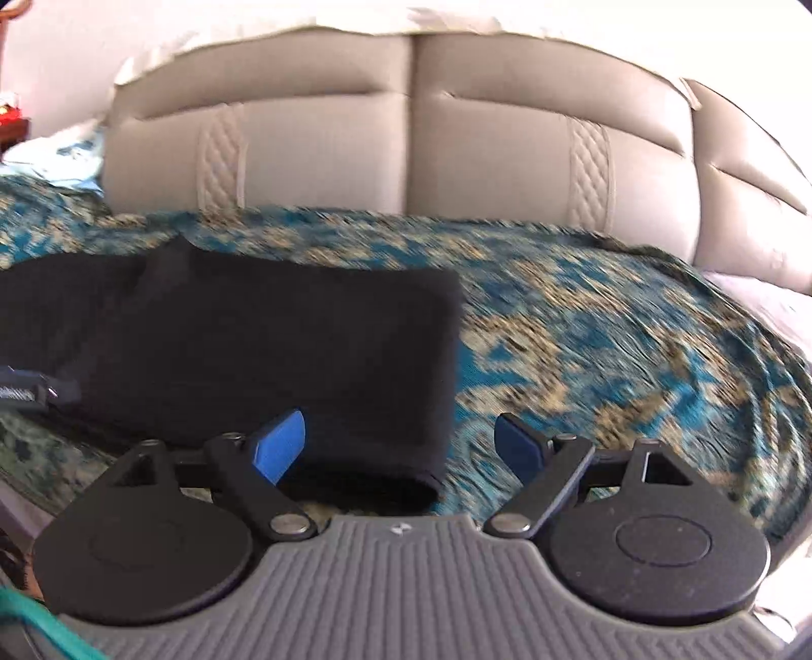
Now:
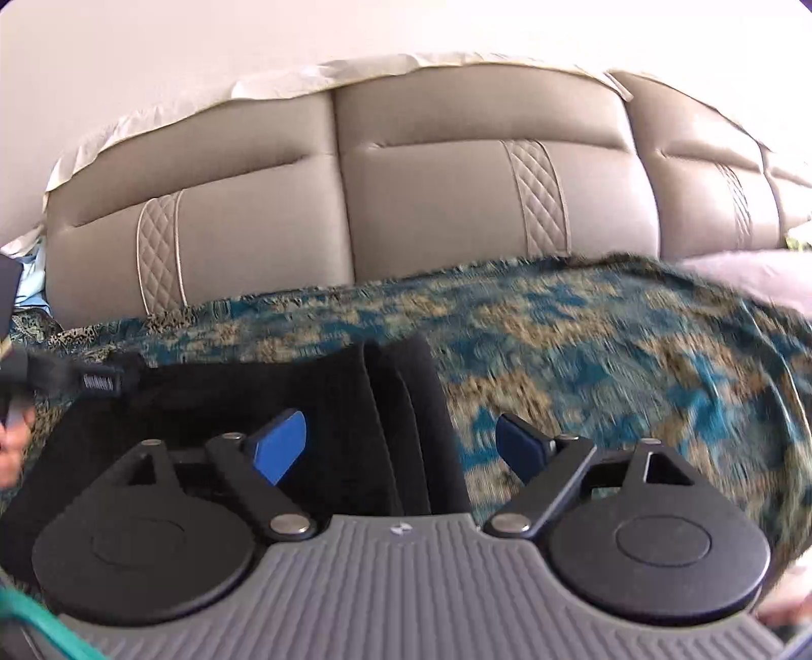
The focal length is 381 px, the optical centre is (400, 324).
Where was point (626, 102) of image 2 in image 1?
[693, 110]
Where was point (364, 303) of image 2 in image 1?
[411, 234]
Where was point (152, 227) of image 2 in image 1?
[220, 130]
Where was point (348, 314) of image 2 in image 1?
[395, 240]
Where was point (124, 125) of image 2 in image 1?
[204, 32]
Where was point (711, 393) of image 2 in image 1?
[697, 386]
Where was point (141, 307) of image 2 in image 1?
[196, 201]
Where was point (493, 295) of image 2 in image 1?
[528, 252]
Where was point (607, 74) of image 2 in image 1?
[681, 80]
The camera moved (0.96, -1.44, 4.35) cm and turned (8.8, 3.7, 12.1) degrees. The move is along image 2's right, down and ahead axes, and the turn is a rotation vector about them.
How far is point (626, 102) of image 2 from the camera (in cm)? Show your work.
In image 1: (693, 110)
Lens distortion: too large to triangulate
Estimated depth ≈ 66.1 cm
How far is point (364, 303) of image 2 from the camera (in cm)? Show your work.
In image 1: (411, 234)
Lens distortion: small
With the camera's turn undone = (411, 234) rotated by (-8.8, -3.7, -12.1) degrees = (374, 296)
Shift in x = 374 − 364 = 10 px
Pixels from centre = 374 − 400 = -26 px
Depth = (focal length × move right − pixels from centre × move ahead) ÷ shift = (381 × 0.96 − (-26) × 4.35) ÷ 10 = (365.76 − (-113.1)) ÷ 10 = 478.86 ÷ 10 = 47.9 cm
